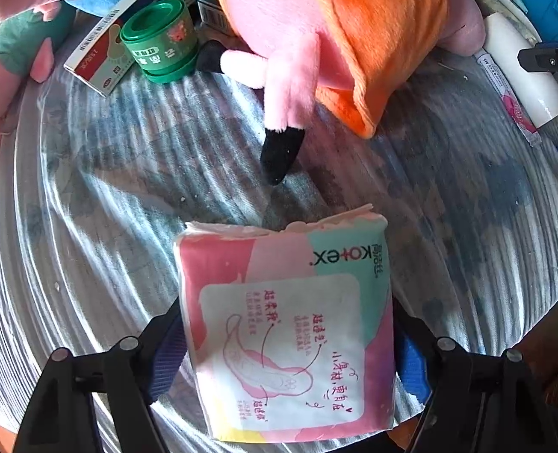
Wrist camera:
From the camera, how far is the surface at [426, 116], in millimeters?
Approximately 174 mm
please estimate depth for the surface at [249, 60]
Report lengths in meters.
Approximately 0.15 m
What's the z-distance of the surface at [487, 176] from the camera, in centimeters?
Approximately 16 cm
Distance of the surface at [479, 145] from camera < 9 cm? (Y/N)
N
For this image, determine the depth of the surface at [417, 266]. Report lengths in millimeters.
Approximately 157 mm
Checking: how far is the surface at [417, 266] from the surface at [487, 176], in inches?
Approximately 4 in
